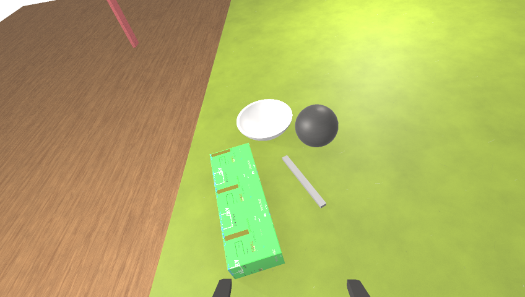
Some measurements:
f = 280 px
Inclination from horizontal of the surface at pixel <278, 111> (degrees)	53
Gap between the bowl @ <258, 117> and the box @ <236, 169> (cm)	1.6
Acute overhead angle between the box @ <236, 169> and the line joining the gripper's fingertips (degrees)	75
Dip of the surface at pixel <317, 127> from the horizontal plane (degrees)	50
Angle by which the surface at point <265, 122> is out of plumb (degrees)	89
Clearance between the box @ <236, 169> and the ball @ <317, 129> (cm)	7.6
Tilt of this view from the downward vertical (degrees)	42
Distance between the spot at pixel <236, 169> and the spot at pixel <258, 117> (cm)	14.2
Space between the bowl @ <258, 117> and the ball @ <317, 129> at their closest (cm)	1.1
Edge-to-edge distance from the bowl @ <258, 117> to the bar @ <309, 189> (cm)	3.4
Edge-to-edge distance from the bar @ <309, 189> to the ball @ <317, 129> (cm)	3.2
